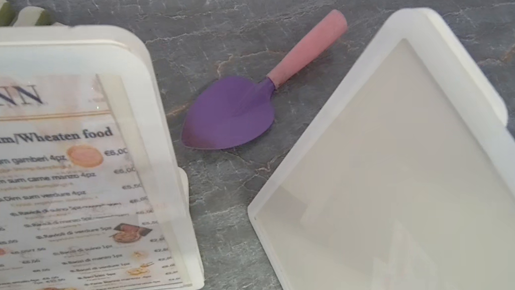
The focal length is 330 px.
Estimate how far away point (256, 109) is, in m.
0.348
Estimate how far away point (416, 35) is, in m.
0.135
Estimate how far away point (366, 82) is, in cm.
16.1
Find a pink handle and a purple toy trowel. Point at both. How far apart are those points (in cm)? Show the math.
Pink handle: at (331, 28), depth ≈ 36.0 cm
Purple toy trowel: at (231, 113), depth ≈ 34.5 cm
Offset across the image ≈ 13.7 cm
Depth offset = 36.0 − 34.5 = 1.5 cm
Total distance = √(offset across the image² + depth offset²) = √(13.7² + 1.5²) = 13.8 cm
